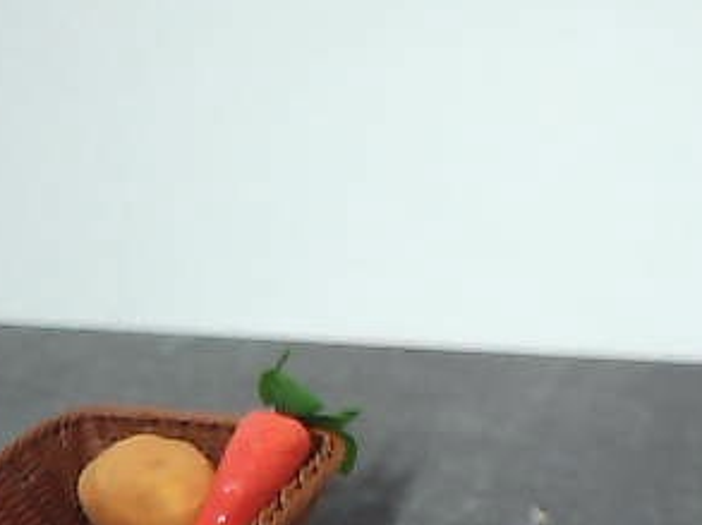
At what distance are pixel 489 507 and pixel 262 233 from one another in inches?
13.97

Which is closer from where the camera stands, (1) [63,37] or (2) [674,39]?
(2) [674,39]

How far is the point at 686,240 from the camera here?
0.758m

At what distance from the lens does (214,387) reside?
33.58 inches

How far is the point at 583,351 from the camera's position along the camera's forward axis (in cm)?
82.0

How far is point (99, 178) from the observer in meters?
0.946

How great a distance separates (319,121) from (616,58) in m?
0.234

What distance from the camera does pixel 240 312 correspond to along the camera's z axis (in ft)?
3.083

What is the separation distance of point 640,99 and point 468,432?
25.9 cm

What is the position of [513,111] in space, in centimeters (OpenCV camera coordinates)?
(11.7, -10.9, 78.0)

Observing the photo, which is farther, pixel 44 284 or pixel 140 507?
pixel 44 284

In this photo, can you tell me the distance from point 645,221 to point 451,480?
246 mm

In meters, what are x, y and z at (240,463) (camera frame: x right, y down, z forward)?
(-0.057, 0.105, 0.570)

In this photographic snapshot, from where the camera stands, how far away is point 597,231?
0.783m

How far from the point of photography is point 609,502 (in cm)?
61.2

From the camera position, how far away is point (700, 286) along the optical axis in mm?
764

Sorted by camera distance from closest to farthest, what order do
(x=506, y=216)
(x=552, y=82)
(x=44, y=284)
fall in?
(x=552, y=82), (x=506, y=216), (x=44, y=284)

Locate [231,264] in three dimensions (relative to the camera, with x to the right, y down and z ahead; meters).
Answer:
(-0.098, 0.003, 0.927)

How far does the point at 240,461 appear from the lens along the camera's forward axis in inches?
22.51

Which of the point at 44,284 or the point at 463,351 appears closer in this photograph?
the point at 463,351

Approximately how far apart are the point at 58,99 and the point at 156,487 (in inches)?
17.77

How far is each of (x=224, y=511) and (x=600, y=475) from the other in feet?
0.771

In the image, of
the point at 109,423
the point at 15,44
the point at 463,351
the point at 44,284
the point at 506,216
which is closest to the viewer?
the point at 109,423
